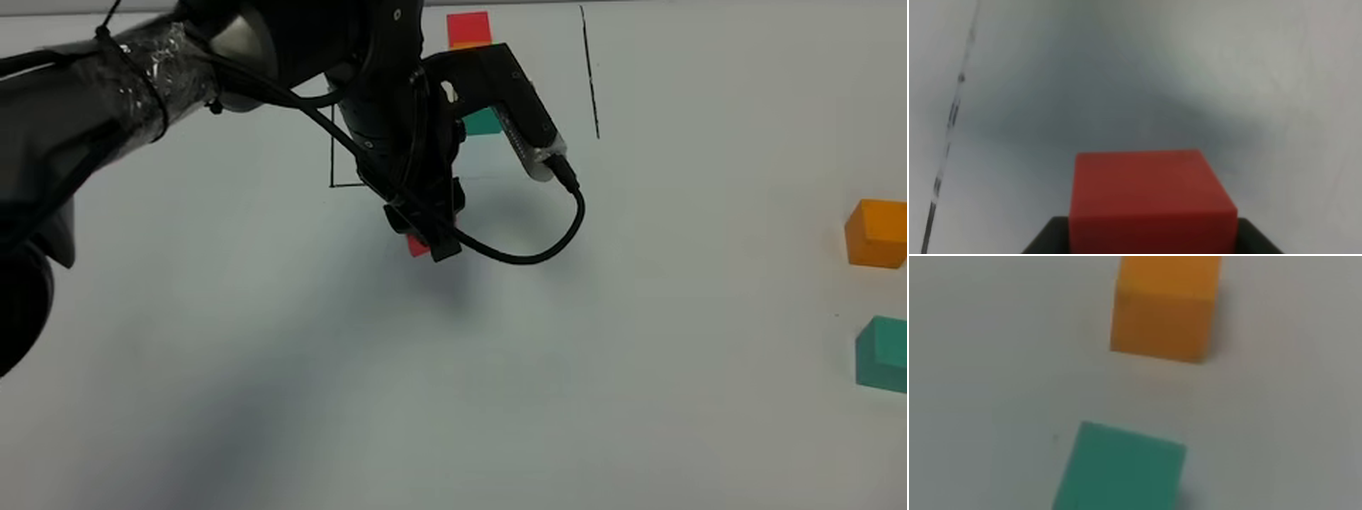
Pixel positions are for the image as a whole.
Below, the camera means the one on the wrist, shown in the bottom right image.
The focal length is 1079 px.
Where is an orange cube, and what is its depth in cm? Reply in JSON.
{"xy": [1168, 291], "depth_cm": 43.9}
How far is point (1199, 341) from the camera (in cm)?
45.5
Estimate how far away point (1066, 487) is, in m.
0.384
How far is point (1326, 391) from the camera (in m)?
0.455
